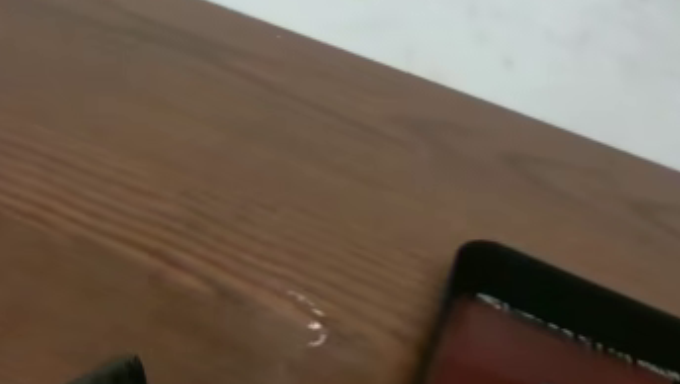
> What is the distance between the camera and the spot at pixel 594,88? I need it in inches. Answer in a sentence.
The spot at pixel 594,88 lies at roughly 22.5 inches from the camera.
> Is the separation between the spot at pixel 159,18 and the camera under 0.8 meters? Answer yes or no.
Yes
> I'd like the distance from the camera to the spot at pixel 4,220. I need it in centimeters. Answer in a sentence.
The z-distance from the camera to the spot at pixel 4,220 is 34.2 centimeters.
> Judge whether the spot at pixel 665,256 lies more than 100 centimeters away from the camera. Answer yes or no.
No
